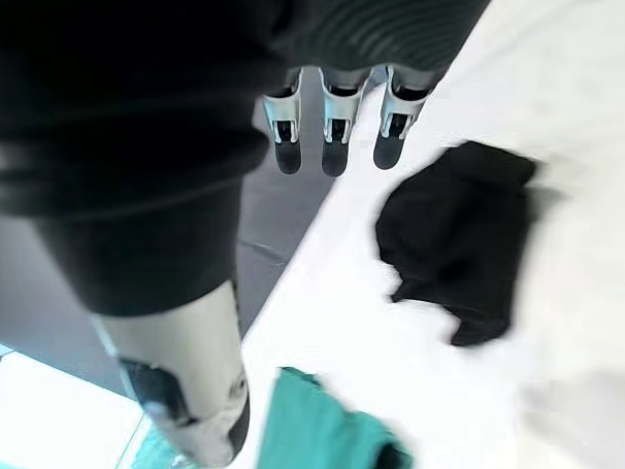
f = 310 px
**how far is pixel <475, 239> from pixel <308, 40> in real life
Roughly is fine.**
262 mm

**Does pixel <240, 15> fall at a range of less than 60 mm from the camera?**
yes

**Check whether the distance from the camera to pixel <475, 459> is below 100 mm.**
no

**Range to pixel <508, 54>? Roughly is fine.**
443 mm

**Quick check: how far is pixel <544, 231> from pixel <508, 54>? Roughly is fine.**
319 mm

**Please determine how far apart pixel <521, 454> and pixel <240, 15> are. Roughly is fine.**
275 mm

**Which is closer to the camera if you compare pixel <521, 454> and pixel <475, 239>?**
pixel <521, 454>

